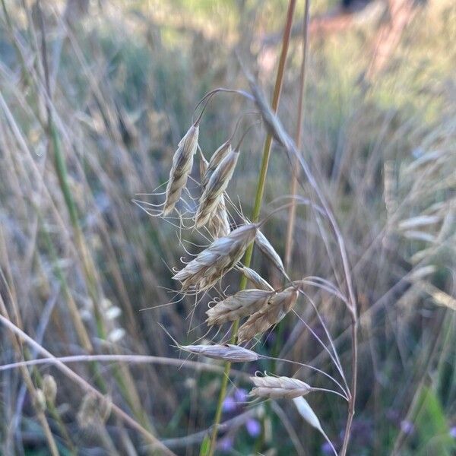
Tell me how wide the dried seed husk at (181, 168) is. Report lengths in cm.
0.5cm.
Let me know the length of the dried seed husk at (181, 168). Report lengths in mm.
22mm.
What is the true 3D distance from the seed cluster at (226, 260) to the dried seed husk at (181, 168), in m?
0.027m.
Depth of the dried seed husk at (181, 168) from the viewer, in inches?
7.3in.
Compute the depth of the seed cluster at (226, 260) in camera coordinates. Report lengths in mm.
174mm.
